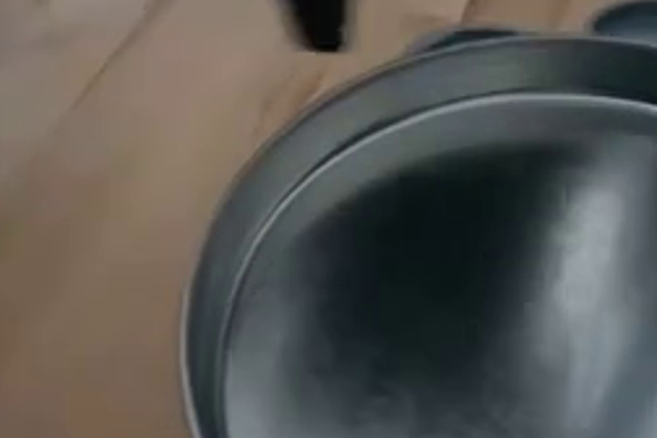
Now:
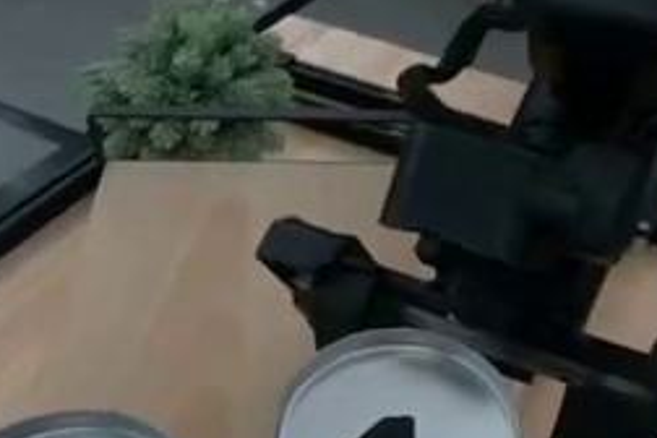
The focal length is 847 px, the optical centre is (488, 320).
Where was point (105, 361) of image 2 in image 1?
out of view
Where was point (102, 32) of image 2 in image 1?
out of view
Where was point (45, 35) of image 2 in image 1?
out of view
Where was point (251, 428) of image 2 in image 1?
out of view
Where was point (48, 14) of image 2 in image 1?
out of view
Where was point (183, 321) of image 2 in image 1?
out of view
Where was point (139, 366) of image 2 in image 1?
out of view
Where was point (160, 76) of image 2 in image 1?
out of view
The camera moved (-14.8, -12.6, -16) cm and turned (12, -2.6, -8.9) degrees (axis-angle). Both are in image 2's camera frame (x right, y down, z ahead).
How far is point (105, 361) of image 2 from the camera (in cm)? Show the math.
Same point in image 1: out of view, so can't triangulate
Depth by eye ≈ 35.1 cm
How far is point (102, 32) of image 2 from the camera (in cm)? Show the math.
Same point in image 1: out of view, so can't triangulate
Depth by eye ≈ 261.7 cm
